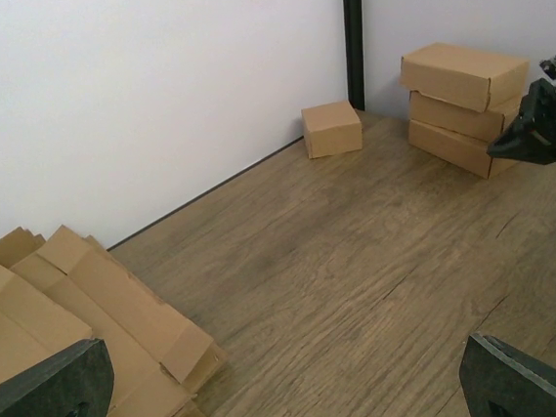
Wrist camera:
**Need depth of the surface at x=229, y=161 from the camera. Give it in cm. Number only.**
78.8

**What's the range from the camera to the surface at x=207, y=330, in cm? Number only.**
47.9

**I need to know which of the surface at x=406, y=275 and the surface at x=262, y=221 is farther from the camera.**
surface at x=262, y=221

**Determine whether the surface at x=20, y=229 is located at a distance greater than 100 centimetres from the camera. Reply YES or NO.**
NO.

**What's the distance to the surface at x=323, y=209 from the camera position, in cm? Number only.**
63.6

